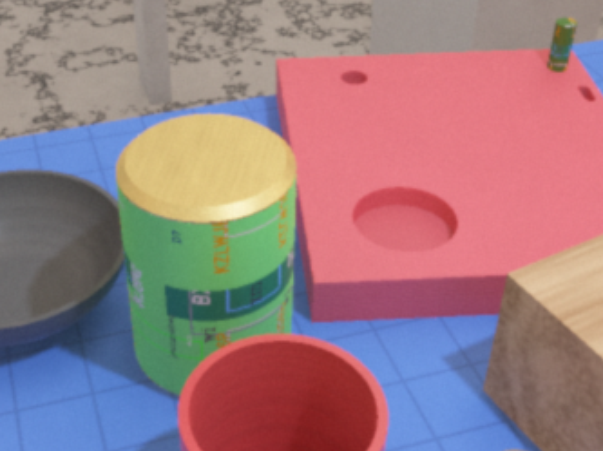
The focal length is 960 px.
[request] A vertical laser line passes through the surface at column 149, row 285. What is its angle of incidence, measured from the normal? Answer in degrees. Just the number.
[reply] 90
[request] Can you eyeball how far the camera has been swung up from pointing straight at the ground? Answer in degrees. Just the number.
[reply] 51
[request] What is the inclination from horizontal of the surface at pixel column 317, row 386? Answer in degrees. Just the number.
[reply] 89
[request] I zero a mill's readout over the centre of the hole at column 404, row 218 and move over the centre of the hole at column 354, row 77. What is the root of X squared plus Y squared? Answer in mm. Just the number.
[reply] 142
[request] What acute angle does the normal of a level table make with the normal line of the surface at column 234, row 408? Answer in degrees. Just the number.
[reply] 89
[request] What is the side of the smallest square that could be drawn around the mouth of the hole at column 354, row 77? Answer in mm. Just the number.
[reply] 17
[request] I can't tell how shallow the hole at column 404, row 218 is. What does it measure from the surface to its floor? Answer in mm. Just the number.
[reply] 12
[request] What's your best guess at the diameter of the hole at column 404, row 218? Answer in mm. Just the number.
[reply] 53
